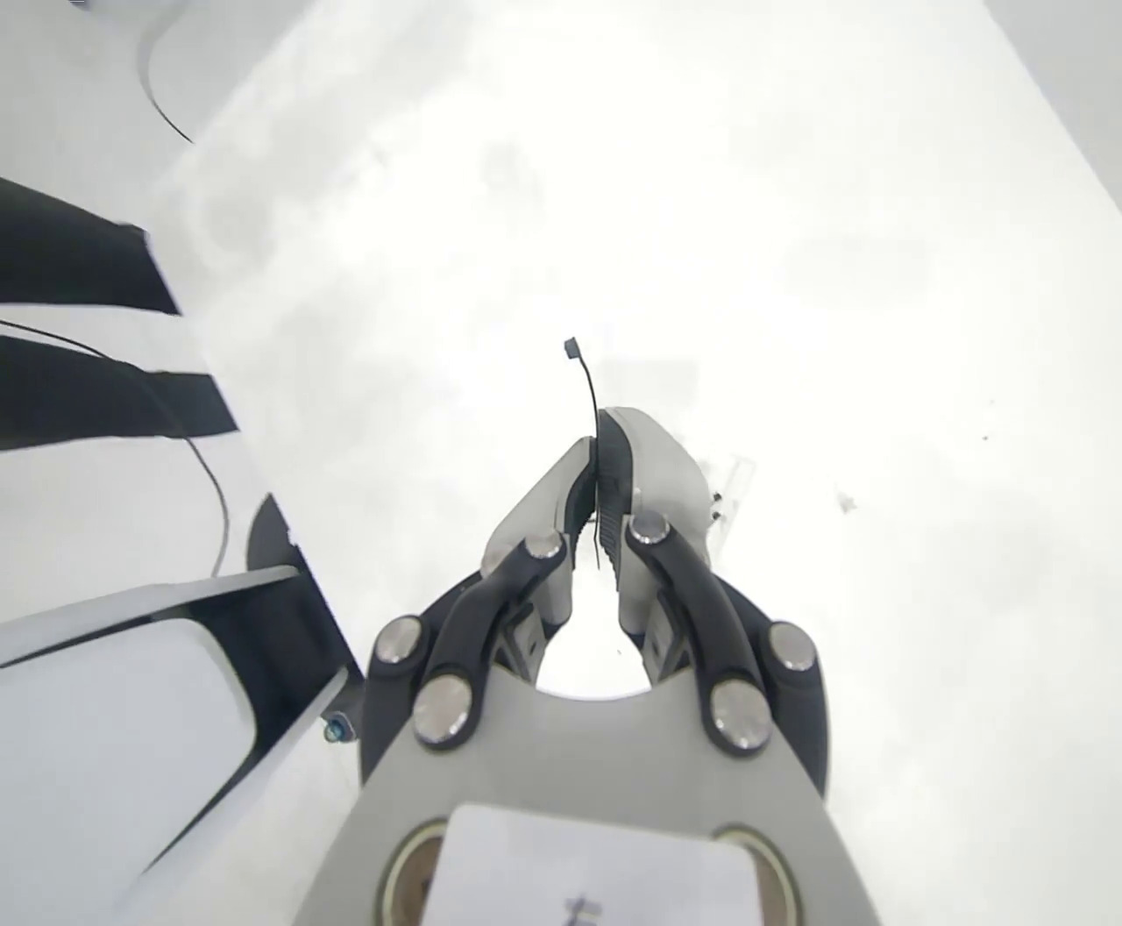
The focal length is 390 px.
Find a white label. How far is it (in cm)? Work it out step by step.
Pixel: (508, 866)
Edges: (437, 865), (753, 865)
Span in the image = 753 - 437 = 316 px
Actual span ≈ 3.5 cm
Depth = focal length · actual span / span in the image = 390 · 3.5 / 316 = 4.3 cm
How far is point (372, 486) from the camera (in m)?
0.329
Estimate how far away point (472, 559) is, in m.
0.312
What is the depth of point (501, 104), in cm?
27.9
